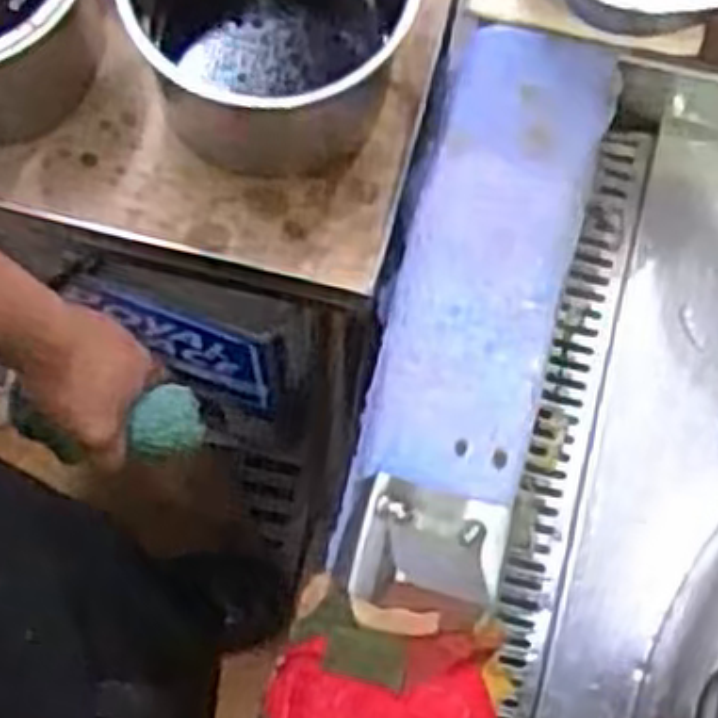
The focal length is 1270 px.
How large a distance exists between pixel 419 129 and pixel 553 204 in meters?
0.11

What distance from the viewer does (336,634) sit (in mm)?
635

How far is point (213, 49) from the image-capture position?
0.78 m

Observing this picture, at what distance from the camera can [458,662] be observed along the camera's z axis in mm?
633

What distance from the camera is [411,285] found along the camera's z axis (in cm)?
71.5

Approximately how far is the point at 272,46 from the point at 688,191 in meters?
0.27

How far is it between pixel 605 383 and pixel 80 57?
0.37 metres

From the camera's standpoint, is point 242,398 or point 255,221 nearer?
point 255,221

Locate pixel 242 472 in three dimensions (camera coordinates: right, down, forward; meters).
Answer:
(-0.131, 0.127, 1.414)

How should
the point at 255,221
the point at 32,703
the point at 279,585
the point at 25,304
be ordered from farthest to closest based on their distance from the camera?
1. the point at 279,585
2. the point at 255,221
3. the point at 25,304
4. the point at 32,703

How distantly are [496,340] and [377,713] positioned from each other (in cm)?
21.3

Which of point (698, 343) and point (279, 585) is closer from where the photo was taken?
point (698, 343)

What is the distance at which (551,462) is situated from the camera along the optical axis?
2.474 ft

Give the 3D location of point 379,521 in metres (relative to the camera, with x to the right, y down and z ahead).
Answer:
(0.011, 0.085, 0.661)

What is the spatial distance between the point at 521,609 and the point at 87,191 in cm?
35.2

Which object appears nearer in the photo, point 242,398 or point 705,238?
point 705,238

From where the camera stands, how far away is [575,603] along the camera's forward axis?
0.73 m

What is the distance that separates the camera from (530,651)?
720 mm

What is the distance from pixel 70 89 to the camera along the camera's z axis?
77.5cm

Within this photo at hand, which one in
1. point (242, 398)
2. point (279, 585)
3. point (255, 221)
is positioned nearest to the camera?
point (255, 221)

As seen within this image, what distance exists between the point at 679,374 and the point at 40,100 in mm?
413

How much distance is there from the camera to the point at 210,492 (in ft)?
4.60

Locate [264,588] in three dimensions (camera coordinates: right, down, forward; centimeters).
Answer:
(-10.7, 26.1, 142.3)
